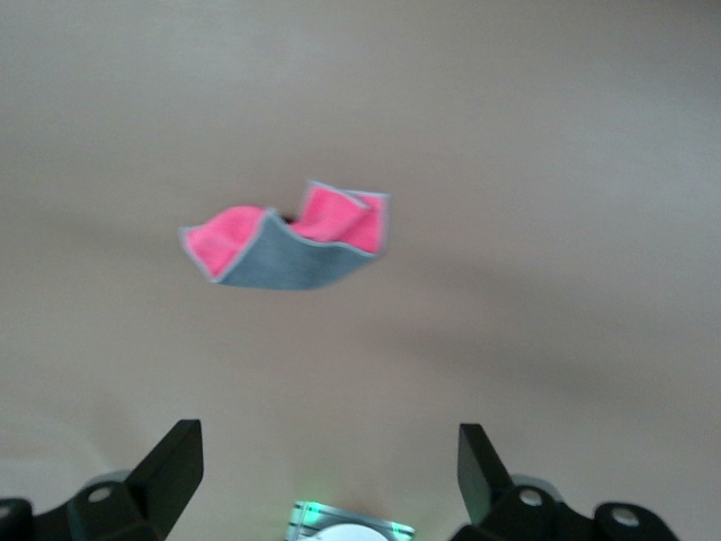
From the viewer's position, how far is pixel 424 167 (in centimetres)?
52.2

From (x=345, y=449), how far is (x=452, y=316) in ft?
0.861

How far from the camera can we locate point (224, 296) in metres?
0.585

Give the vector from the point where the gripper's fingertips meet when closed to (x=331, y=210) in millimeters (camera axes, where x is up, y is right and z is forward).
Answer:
(134, -27, 356)

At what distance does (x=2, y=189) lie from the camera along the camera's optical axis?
1.805 feet

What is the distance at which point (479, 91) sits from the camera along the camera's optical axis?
49.4 centimetres

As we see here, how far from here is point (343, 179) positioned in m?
0.532

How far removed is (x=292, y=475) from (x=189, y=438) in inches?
23.37

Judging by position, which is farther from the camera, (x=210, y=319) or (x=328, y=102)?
(x=210, y=319)

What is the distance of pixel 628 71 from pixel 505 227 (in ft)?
0.703

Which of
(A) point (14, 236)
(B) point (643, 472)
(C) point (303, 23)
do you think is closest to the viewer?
(C) point (303, 23)

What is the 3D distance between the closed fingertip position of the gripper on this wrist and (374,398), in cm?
47.5

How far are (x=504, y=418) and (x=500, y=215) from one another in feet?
0.971

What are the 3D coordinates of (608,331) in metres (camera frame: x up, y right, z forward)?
(-0.080, 0.328, 0.578)

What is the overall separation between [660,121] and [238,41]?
49.0cm

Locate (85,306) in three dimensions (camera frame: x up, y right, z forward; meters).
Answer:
(-0.046, -0.383, 0.595)

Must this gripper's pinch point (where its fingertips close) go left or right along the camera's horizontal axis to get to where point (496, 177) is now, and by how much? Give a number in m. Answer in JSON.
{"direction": "right", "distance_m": 0.170}

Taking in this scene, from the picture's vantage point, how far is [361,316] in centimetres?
58.5

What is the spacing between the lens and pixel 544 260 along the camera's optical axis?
552 millimetres

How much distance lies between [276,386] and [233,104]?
37.8 centimetres

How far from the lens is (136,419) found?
0.649m

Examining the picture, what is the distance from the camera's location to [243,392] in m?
0.628

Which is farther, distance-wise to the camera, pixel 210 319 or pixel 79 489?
pixel 79 489

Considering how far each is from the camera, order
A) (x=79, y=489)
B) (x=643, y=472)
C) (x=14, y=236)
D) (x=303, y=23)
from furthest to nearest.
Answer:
(x=79, y=489), (x=643, y=472), (x=14, y=236), (x=303, y=23)

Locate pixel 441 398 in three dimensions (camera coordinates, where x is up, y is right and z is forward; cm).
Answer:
(-17.9, 11.0, 61.8)

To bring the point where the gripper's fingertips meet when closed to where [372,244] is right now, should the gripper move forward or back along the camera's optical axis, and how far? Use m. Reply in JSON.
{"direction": "forward", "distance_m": 0.386}

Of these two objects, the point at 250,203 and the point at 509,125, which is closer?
the point at 509,125
